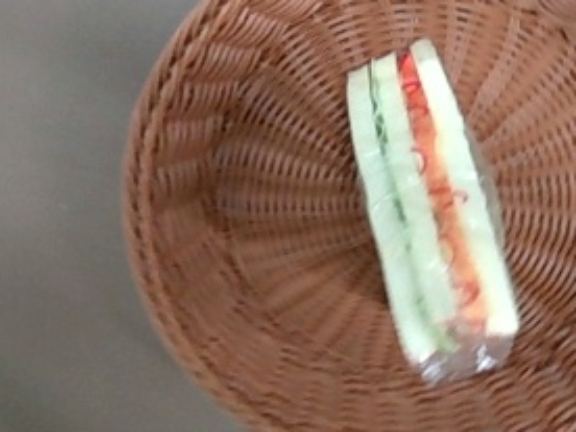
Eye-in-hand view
- Sharing only one half of the picture, right or left, which half would mostly show the sandwich?
= right
- If only a small saucer is free to put one down on, which would fit on it more easily, the sandwich or the basket near x=234, y=278?
= the sandwich
- The basket near x=234, y=278 is bigger than the sandwich in real life: false or true?
= true
